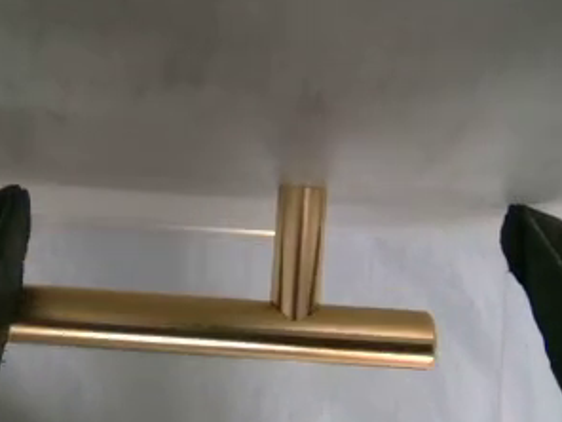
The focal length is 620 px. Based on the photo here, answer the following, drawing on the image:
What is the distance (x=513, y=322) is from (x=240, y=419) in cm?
24.5

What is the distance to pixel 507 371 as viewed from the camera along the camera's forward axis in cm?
53.8

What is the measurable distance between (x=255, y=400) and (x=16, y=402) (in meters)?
0.206

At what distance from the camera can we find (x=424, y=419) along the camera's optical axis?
533mm

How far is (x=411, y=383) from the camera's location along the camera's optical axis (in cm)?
53.0

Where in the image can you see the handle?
(42, 306)

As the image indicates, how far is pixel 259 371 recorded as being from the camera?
0.519 meters

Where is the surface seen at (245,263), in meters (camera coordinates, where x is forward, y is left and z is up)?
(0.518, 0.031, -0.044)

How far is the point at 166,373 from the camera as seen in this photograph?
52.3 cm

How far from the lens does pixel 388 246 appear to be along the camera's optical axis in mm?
519

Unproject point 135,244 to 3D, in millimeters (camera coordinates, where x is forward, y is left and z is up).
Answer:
(507, 121, -28)

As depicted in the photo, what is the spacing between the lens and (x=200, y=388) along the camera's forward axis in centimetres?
52.2

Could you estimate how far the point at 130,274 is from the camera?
0.510 meters

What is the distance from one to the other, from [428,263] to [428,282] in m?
0.016

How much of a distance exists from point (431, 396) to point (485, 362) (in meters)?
0.053
